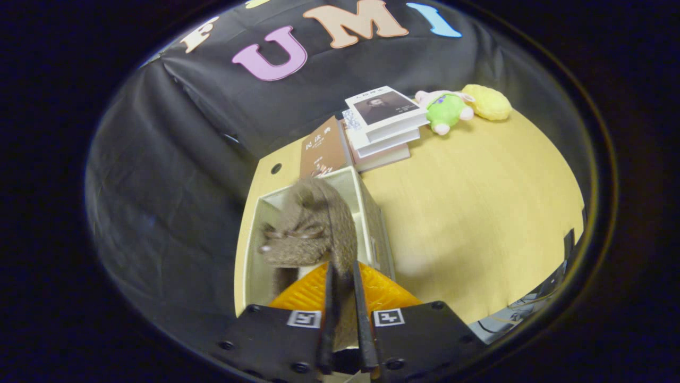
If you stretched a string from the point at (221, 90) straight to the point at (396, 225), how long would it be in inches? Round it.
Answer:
40 in
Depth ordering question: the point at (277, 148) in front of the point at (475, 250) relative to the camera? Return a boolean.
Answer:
false
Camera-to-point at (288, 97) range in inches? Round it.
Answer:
26 in
